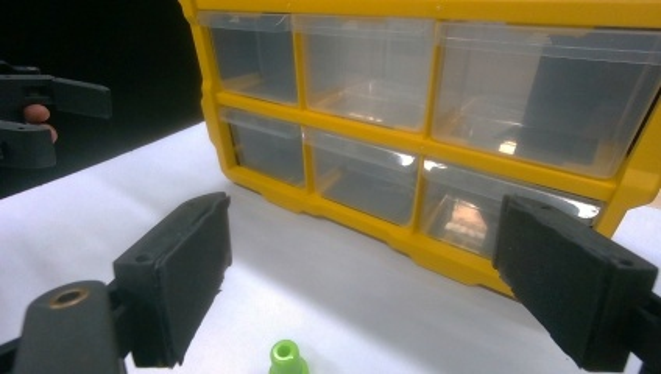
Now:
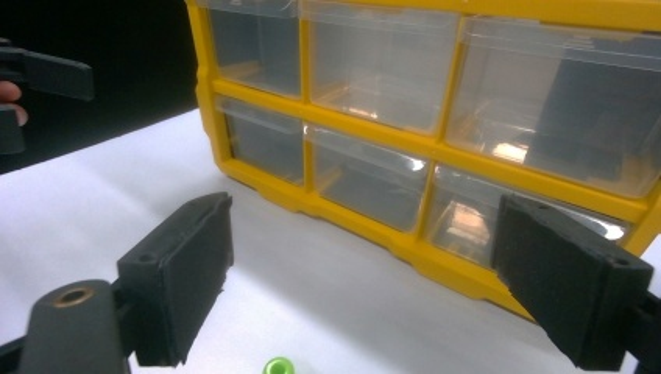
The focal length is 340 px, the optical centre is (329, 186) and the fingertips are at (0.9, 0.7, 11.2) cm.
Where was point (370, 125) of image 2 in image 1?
[362, 126]
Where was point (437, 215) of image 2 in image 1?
[432, 209]
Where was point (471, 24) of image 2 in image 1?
[445, 28]
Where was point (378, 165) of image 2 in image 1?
[372, 163]
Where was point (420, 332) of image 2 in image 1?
[418, 318]
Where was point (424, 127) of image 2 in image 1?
[412, 124]
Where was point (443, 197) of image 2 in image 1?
[435, 190]
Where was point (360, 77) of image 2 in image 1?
[354, 82]
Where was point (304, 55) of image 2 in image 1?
[299, 65]
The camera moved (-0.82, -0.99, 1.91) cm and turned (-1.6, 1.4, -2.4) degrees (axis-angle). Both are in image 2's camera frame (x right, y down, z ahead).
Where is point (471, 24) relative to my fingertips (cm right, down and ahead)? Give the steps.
Same point in image 1: (445, 28)
Lens distortion: small
With the camera's turn undone = (445, 28) rotated by (1.6, -1.4, 2.4) degrees = (444, 23)
Parallax in x = 444 − 471 = -27 px
Pixels from centre = 444 − 329 = 115 px
Depth = (focal length × move right − pixels from centre × move ahead) ÷ parallax = (340 × (-0.82) − 115 × 1.91) ÷ (-27) = (-278.8 − 219.65) ÷ (-27) = -498.45 ÷ (-27) = 18.5 cm
Right of the camera = (x − centre x) × depth ÷ focal length = (471 − 329) × 18.5 ÷ 340 = 7.7 cm
Down from the camera = (y − centre y) × depth ÷ focal length = (24 − 186) × 18.5 ÷ 340 = -8.8 cm
From the fingertips = (right, down, depth) − fingertips = (7.7, -8.8, 18.5) − (0.9, 0.7, 11.2) = (6.8, -9.5, 7.3) cm
If I closed now, would that point be between the fingertips? no
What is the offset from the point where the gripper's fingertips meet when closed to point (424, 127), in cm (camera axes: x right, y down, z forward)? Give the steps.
Same point in image 1: (412, 124)
Lens distortion: small
With the camera's turn undone = (412, 124) rotated by (1.6, -1.4, 2.4) degrees = (406, 118)
Parallax in x = 406 − 424 = -18 px
Pixels from centre = 406 − 329 = 77 px
Depth = (focal length × move right − pixels from centre × move ahead) ÷ parallax = (340 × (-0.82) − 77 × 1.91) ÷ (-18) = (-278.8 − 147.07) ÷ (-18) = -425.87 ÷ (-18) = 23.7 cm
Right of the camera = (x − centre x) × depth ÷ focal length = (424 − 329) × 23.7 ÷ 340 = 6.6 cm
Down from the camera = (y − centre y) × depth ÷ focal length = (127 − 186) × 23.7 ÷ 340 = -4.1 cm
From the fingertips = (right, down, depth) − fingertips = (6.6, -4.1, 23.7) − (0.9, 0.7, 11.2) = (5.7, -4.8, 12.5) cm
If I closed now, would that point be between the fingertips? no
